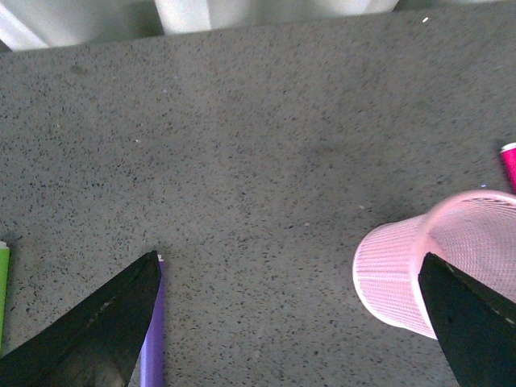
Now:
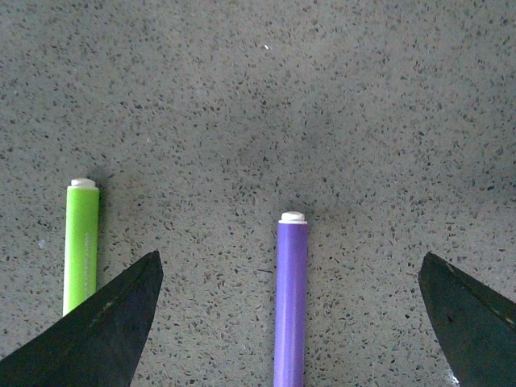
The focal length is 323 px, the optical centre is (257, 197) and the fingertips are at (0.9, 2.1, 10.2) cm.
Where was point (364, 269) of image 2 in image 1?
[207, 290]
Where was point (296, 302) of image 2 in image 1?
[155, 319]
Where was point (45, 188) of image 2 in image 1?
out of view
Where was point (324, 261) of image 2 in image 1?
[179, 287]
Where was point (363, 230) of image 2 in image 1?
[205, 263]
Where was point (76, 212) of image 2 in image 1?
out of view
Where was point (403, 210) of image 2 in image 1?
[233, 246]
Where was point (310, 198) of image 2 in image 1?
[168, 243]
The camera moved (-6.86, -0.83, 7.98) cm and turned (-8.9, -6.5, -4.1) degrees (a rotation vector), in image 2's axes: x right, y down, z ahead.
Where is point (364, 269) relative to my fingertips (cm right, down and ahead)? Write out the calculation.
Same point in image 1: (207, 290)
Lens distortion: small
With the camera's turn undone = (207, 290) rotated by (8.9, 6.5, 4.1) degrees = (241, 234)
Disparity in x = 241 - 364 = -123 px
Pixels from centre = 241 - 257 = -16 px
Depth = (focal length · move right - pixels from centre · move ahead) / disparity = (323 · (-6.86) - (-16) · 7.98) / (-123) = (-2215.78 - (-127.68)) / (-123) = -2088.1 / (-123) = 17.0 cm
Right of the camera = (x - centre x) · depth / focal length = (364 - 257) · 17.0 / 323 = 5.6 cm
Down from the camera = (y - centre y) · depth / focal length = (269 - 197) · 17.0 / 323 = 3.8 cm
From the fingertips = (right, down, depth) - fingertips = (5.6, 3.8, 17.0) - (0.9, 2.1, 10.2) = (4.7, 1.7, 6.8) cm
Is that point where the fingertips would close? no
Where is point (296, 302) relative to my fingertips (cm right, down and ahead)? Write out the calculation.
Same point in image 1: (155, 319)
Lens distortion: small
With the camera's turn undone = (155, 319) rotated by (8.9, 6.5, 4.1) degrees = (191, 256)
Disparity in x = 191 - 296 = -105 px
Pixels from centre = 191 - 257 = -66 px
Depth = (focal length · move right - pixels from centre · move ahead) / disparity = (323 · (-6.86) - (-66) · 7.98) / (-105) = (-2215.78 - (-526.68)) / (-105) = -1689.1 / (-105) = 16.1 cm
Right of the camera = (x - centre x) · depth / focal length = (296 - 257) · 16.1 / 323 = 1.9 cm
Down from the camera = (y - centre y) · depth / focal length = (302 - 197) · 16.1 / 323 = 5.2 cm
From the fingertips = (right, down, depth) - fingertips = (1.9, 5.2, 16.1) - (0.9, 2.1, 10.2) = (1.0, 3.1, 5.9) cm
Is that point where the fingertips would close? no
